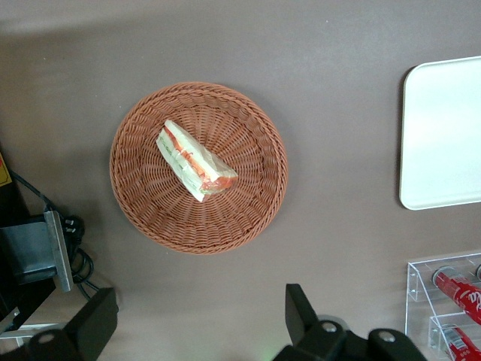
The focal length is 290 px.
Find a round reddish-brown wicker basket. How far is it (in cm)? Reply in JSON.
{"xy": [150, 203], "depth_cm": 53.5}
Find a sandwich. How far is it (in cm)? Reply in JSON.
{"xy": [194, 160], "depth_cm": 42.5}
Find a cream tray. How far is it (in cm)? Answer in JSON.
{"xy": [443, 135], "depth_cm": 52.6}
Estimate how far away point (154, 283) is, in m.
0.607
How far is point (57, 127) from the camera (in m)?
0.507
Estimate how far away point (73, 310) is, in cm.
62.5
